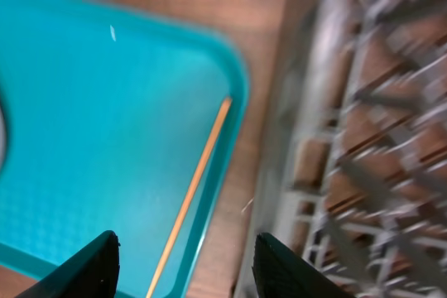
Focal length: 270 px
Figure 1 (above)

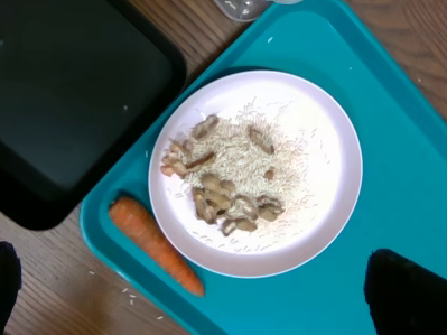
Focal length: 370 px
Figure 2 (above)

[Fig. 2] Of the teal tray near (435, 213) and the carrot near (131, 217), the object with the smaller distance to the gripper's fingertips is the carrot.
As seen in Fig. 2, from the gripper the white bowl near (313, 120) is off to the right.
